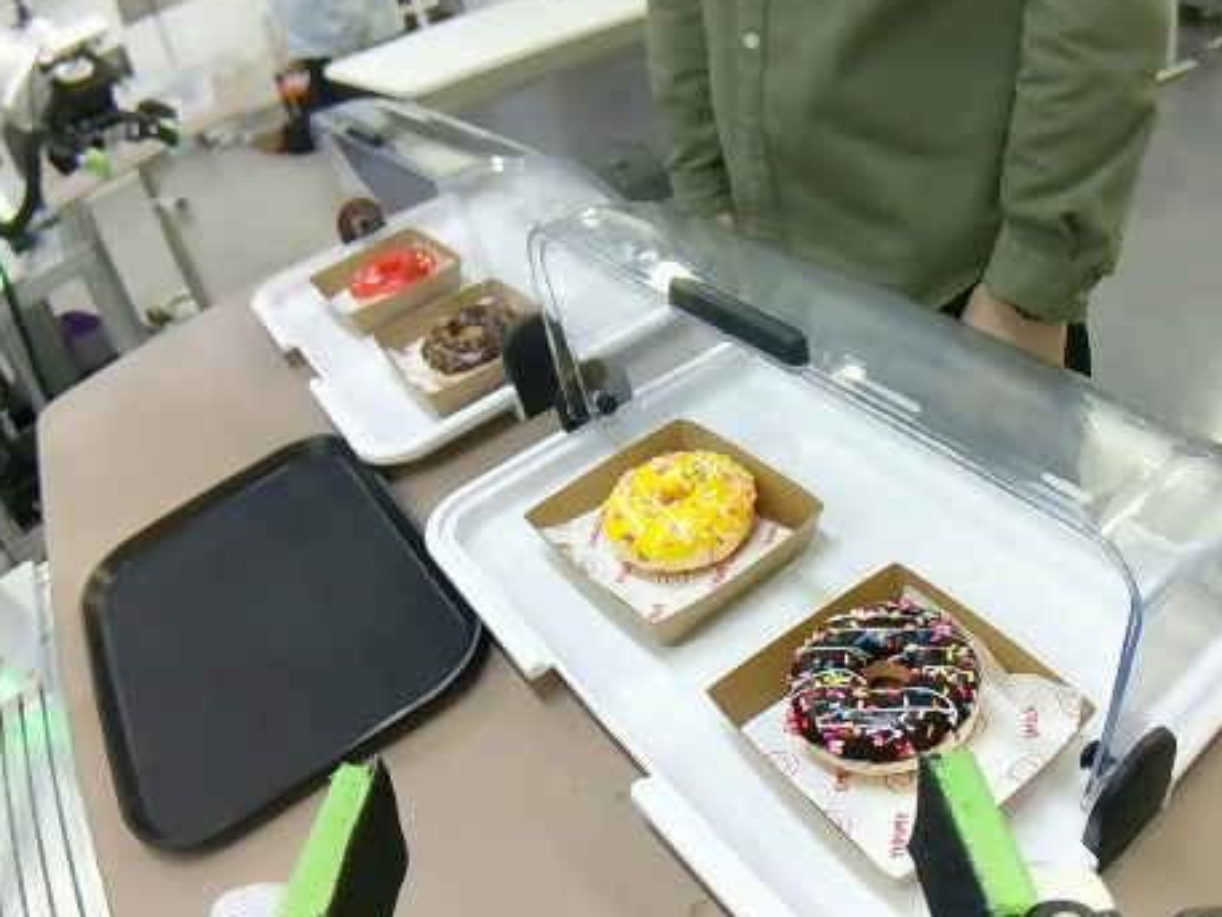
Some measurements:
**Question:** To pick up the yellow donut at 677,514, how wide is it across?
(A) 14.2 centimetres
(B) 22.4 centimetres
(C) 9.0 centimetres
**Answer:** C

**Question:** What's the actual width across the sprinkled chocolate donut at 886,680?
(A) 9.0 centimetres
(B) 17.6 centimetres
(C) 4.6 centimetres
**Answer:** A

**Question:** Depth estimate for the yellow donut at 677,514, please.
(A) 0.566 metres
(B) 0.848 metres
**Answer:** A

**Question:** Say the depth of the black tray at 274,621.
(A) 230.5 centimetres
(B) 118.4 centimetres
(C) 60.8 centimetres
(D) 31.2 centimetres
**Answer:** C

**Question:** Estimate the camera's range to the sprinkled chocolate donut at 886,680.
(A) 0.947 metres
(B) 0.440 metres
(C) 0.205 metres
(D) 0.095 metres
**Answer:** B

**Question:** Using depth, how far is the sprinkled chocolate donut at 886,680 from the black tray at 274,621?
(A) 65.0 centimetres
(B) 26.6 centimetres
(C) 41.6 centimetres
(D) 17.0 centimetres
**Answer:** C

